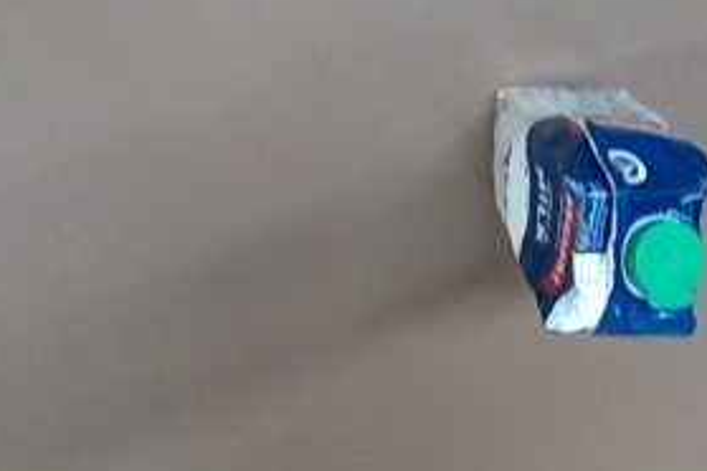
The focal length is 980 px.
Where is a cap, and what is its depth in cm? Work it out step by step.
Position in the image: (667, 264)
Endpoints: (665, 219), (665, 312)
Apparent span = 312 − 219 = 93 px
True span ≈ 3.7 cm
Depth = focal length × true span ÷ apparent span = 980 × 3.7 ÷ 93 = 39.0 cm
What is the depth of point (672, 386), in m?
0.62
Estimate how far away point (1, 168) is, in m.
0.58
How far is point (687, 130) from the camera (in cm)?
57.7
